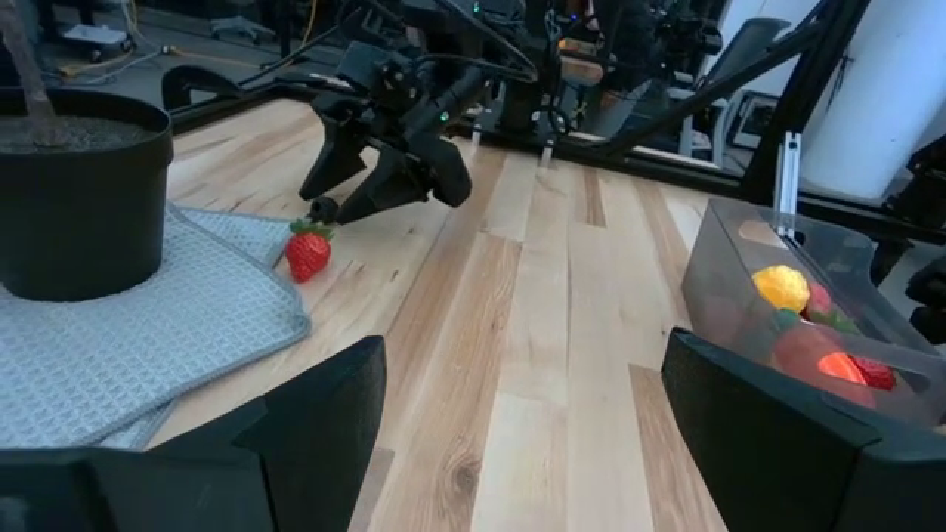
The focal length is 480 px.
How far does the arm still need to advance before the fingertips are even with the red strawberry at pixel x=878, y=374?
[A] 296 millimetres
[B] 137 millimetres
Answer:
B
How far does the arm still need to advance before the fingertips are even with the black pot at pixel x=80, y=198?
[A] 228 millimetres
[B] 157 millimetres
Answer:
B
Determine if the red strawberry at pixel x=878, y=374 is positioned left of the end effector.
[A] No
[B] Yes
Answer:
A
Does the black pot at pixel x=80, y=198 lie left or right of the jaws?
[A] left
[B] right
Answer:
A
